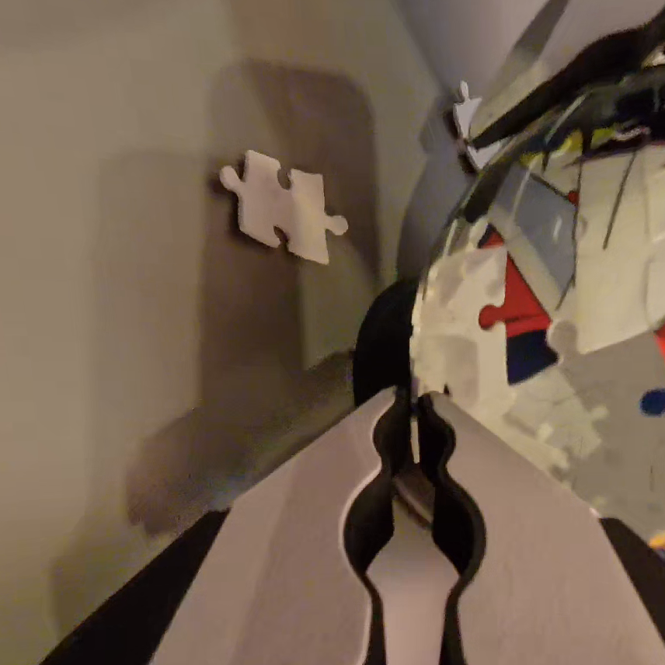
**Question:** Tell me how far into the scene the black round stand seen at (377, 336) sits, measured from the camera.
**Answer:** 193 mm.

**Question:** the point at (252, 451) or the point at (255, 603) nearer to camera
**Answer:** The point at (255, 603).

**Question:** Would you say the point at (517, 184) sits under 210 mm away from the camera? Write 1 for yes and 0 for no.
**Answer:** 1

